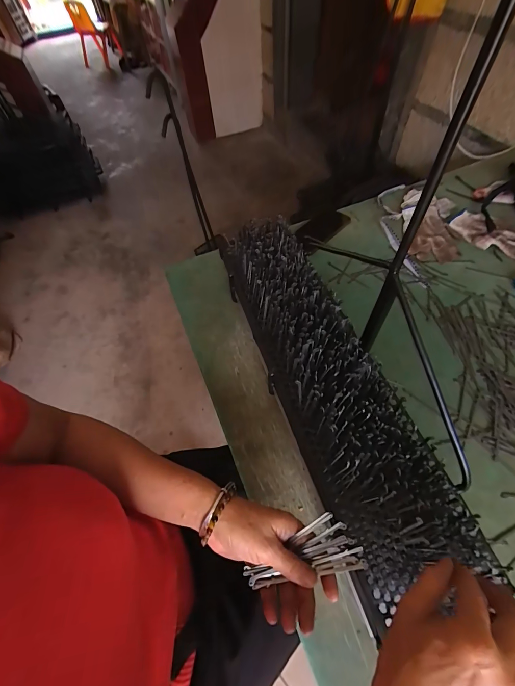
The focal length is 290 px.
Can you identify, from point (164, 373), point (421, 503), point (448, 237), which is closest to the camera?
point (421, 503)

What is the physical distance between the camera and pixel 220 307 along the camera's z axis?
59.8 centimetres

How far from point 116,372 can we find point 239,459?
3.315 feet

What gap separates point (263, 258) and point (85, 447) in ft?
1.214

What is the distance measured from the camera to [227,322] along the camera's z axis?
1.902 ft

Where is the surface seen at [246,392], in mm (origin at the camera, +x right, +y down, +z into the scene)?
(-20, 84, 504)

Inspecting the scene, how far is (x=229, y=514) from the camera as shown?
0.289 meters

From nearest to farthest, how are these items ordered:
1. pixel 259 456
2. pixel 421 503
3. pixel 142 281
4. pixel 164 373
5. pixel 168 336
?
pixel 421 503, pixel 259 456, pixel 164 373, pixel 168 336, pixel 142 281

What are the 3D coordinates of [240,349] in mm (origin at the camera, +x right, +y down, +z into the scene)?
(-32, 12, 550)

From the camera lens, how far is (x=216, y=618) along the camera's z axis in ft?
1.151

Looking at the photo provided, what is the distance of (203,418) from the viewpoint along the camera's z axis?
3.727 feet

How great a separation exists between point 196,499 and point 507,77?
47.95 inches

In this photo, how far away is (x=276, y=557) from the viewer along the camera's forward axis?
279 mm

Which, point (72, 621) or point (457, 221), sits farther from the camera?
point (457, 221)

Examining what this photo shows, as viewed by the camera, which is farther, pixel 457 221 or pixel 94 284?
pixel 94 284

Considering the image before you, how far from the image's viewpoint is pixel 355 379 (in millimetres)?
367

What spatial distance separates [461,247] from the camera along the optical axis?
2.146 ft

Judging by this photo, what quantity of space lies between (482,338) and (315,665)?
1.783 feet

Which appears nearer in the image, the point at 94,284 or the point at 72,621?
the point at 72,621

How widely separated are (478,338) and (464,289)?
123mm

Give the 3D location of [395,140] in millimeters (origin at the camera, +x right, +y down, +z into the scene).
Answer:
(585, -860, 1250)

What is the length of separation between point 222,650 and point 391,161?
5.425 ft

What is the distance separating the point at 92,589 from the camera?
216 millimetres
